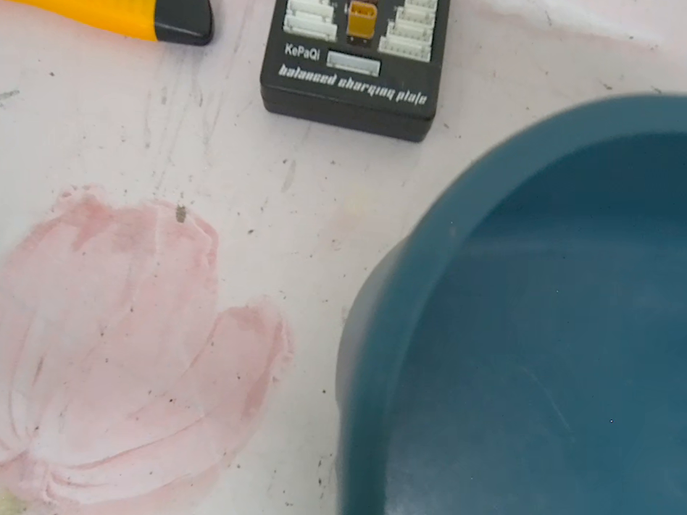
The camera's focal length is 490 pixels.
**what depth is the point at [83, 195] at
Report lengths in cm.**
19.2

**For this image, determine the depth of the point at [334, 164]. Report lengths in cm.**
19.8

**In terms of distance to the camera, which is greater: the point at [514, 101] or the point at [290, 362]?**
point at [514, 101]

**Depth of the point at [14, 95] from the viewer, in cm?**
20.1

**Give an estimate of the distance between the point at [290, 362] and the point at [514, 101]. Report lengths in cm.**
13.7

